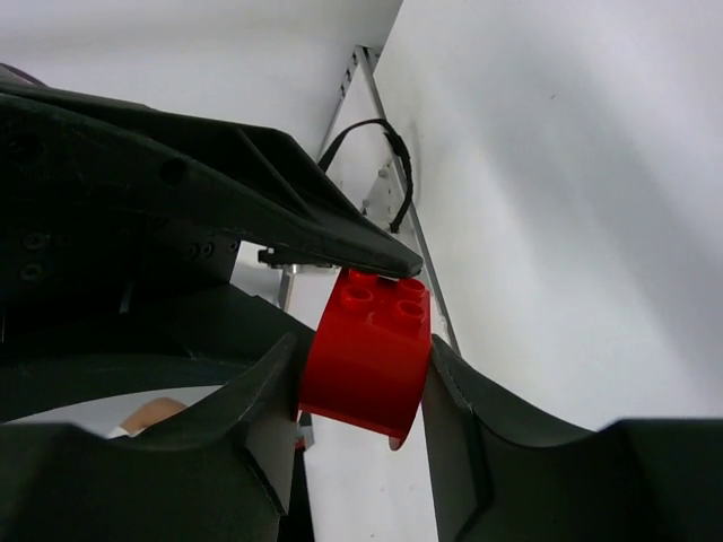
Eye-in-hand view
Say which is nearer to the lens: pixel <175, 124> or pixel <211, 57>. Answer in JSON.
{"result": "pixel <175, 124>"}
At what distance from the camera does pixel <325, 340> appear? Use millimetres. Answer in JSON.
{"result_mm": 124}
How far is pixel <160, 51> to pixel <325, 340>? Use millimetres. Answer in JSON.
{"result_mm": 694}
